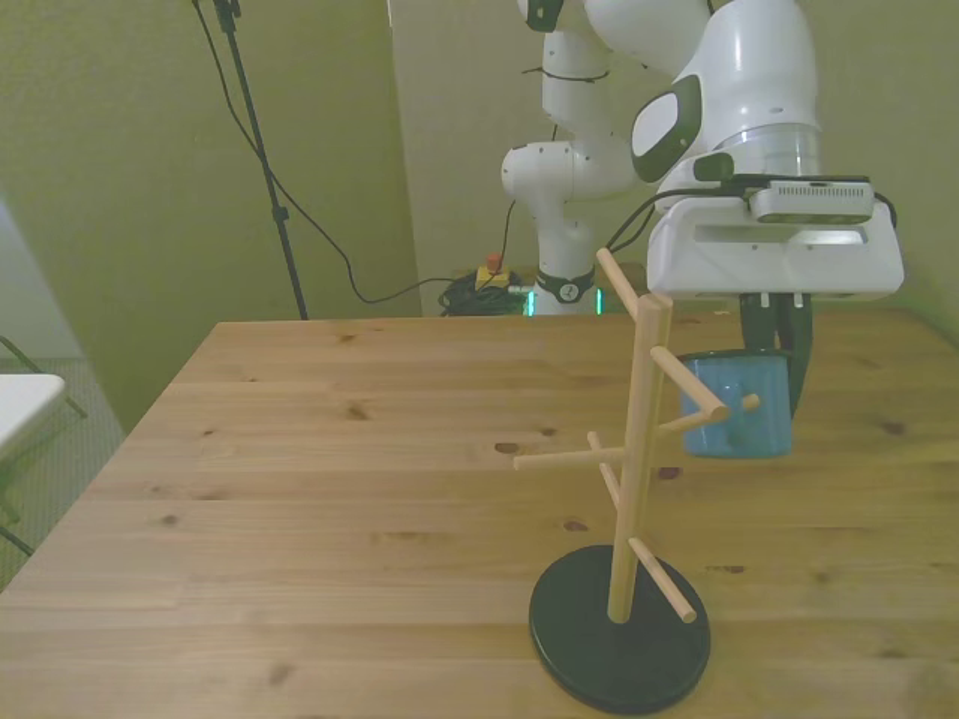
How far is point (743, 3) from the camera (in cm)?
48.7
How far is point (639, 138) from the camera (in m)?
0.58
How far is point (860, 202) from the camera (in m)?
0.47
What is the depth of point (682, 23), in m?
0.65
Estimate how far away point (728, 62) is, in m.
0.48
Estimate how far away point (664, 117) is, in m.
0.54
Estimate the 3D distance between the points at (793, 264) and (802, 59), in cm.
16.2
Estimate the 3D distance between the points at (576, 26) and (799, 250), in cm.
53.9
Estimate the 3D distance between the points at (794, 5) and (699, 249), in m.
0.22
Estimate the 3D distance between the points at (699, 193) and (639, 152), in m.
0.14
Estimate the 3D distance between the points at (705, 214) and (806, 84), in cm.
13.0
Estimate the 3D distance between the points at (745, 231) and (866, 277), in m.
0.10
